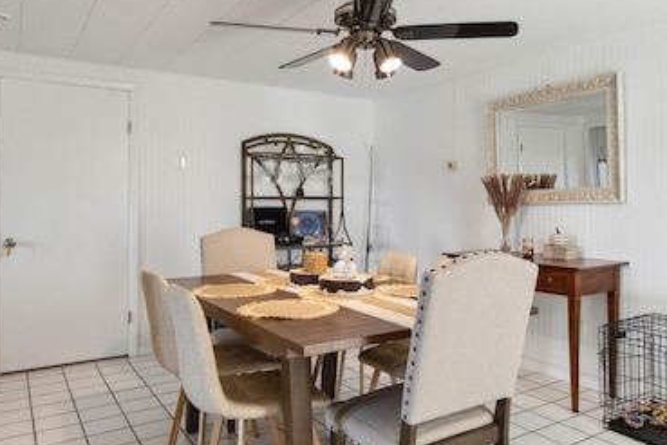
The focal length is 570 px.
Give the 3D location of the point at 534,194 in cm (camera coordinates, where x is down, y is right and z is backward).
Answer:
(-19, 135, -369)

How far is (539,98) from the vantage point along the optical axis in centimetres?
360

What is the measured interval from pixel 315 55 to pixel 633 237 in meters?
2.05

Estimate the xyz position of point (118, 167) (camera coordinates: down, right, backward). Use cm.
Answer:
(-41, -157, -433)

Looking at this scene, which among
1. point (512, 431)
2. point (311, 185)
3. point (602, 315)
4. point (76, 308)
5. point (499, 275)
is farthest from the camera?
point (311, 185)

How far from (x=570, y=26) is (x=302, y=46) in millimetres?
1610

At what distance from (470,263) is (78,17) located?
2704 mm

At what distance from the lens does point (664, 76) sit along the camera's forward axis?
2957mm

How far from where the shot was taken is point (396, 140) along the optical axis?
5.07m

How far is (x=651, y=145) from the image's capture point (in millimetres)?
3030

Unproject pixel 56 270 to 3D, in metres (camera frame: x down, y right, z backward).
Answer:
(0.34, -1.93, -4.16)

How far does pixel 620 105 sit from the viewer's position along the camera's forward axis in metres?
3.15

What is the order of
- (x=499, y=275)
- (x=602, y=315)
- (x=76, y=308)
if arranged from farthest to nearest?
(x=76, y=308), (x=602, y=315), (x=499, y=275)

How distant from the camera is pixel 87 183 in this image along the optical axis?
4.24 m

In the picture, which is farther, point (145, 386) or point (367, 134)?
point (367, 134)

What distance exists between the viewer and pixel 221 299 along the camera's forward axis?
8.09 ft

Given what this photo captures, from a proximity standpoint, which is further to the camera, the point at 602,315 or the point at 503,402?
the point at 602,315

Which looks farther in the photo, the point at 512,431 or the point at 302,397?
the point at 512,431

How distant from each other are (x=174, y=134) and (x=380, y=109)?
6.16 feet

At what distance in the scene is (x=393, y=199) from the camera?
5.14 m

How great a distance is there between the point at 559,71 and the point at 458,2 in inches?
43.2

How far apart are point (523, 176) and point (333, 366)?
1848 mm

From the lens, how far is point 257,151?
4.83 meters
